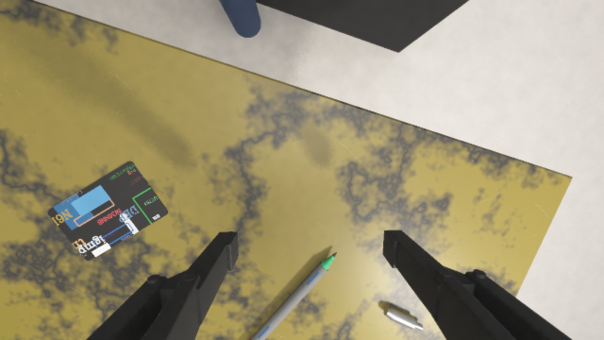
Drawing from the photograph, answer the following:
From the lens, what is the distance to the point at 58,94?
0.186 meters

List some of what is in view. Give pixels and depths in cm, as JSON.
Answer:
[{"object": "card", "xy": [108, 211], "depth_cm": 20.1}, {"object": "plug", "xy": [402, 318], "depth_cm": 22.0}, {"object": "pen", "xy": [293, 298], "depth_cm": 21.2}]

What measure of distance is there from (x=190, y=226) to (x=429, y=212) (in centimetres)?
21.5

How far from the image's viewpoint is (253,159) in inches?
7.89

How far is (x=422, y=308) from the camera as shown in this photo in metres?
0.230

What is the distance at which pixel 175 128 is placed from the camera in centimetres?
19.4

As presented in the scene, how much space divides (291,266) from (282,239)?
28mm

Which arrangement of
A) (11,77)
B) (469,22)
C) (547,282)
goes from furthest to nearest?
(547,282) > (469,22) > (11,77)

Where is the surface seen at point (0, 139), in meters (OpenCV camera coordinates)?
(-0.242, -0.025, 0.189)

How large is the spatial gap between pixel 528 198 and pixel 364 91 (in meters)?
0.664

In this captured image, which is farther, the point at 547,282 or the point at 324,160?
the point at 547,282

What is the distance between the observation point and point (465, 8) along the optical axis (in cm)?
78.3

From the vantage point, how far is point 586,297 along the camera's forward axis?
38.60 inches

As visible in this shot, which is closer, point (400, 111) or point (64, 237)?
point (64, 237)

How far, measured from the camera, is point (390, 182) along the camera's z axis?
20.9cm

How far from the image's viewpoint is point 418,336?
0.771 feet

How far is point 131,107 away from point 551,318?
1.581 meters

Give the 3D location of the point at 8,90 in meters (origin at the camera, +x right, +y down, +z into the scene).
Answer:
(-0.229, -0.062, 0.184)
